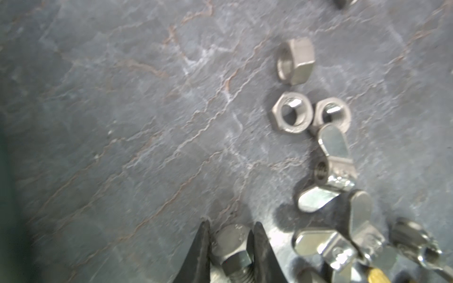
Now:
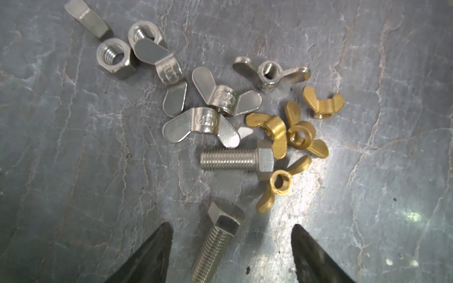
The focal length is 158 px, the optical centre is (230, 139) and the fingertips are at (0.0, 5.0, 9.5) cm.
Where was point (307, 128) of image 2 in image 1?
out of view
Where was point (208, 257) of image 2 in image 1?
out of view
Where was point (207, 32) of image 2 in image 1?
[379, 146]
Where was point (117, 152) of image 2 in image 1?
[226, 201]
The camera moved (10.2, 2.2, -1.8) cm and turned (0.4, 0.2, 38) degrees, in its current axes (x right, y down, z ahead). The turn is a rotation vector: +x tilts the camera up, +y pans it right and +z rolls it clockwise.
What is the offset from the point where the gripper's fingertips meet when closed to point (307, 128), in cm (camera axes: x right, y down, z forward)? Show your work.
In image 1: out of view, so can't triangulate
Depth ≈ 10.6 cm
Right of the camera = (x - centre x) * depth / focal length = (307 - 230) * 10.6 / 158 = 5.2 cm
Down from the camera = (y - centre y) * depth / focal length = (128 - 139) * 10.6 / 158 = -0.7 cm
Offset = (right, down, depth) - fingertips = (5.2, -0.7, 10.6) - (0.0, 5.0, 9.5) = (5.2, -5.7, 1.1) cm
Would the fingertips close on that exact spot? no
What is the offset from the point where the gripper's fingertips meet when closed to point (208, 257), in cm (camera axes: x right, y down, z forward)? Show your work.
In image 1: out of view, so can't triangulate
Depth ≈ 10.1 cm
Right of the camera ≈ -1.4 cm
Down from the camera ≈ 7.1 cm
Offset = (right, down, depth) - fingertips = (-1.4, 7.1, 10.1) - (0.0, 5.0, 9.5) = (-1.4, 2.1, 0.6) cm
Would the fingertips close on that exact spot? no
